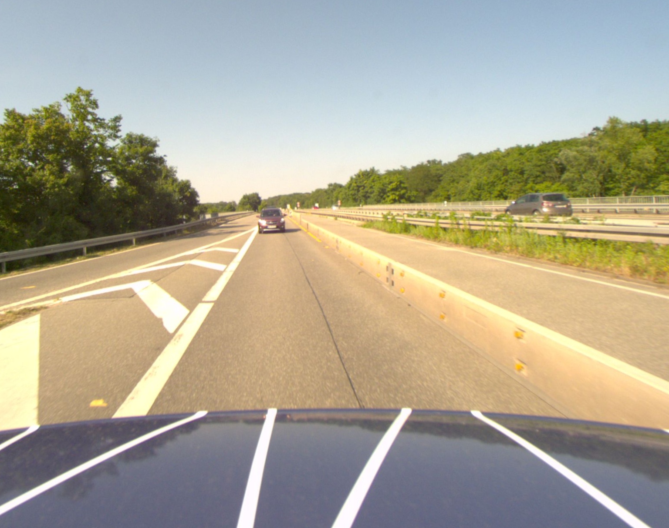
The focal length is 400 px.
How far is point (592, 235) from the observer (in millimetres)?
9993

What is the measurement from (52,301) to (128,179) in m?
21.7

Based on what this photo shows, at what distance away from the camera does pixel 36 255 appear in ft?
43.5

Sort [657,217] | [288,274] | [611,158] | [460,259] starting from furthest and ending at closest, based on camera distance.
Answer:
1. [611,158]
2. [657,217]
3. [460,259]
4. [288,274]

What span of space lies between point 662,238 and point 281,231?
66.3 ft

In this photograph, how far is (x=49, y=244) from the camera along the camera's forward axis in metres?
16.2

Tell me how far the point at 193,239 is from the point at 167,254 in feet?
23.9

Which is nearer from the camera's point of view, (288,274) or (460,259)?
(288,274)

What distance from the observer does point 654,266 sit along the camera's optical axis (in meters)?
8.21

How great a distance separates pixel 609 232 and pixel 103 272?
13.6 m

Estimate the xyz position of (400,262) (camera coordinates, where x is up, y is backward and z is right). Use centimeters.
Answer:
(11, -1233, 181)

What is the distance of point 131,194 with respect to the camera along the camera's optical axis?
93.7ft

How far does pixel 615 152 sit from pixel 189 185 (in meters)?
56.2

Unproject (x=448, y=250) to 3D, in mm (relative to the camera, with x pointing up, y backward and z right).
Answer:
(556, -14919, 3864)

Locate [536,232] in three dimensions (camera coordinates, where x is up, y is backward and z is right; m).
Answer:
(0.95, -11.69, 5.31)

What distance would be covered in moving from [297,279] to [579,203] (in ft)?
58.6

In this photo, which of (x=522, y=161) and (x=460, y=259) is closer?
(x=460, y=259)

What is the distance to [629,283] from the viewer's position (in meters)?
8.30

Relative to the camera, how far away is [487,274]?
33.4 feet

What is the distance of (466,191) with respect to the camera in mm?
76604

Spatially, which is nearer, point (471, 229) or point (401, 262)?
point (401, 262)

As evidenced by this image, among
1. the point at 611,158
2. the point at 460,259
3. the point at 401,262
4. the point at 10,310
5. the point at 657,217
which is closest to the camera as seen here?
the point at 10,310

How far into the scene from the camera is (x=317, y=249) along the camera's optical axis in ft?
50.2
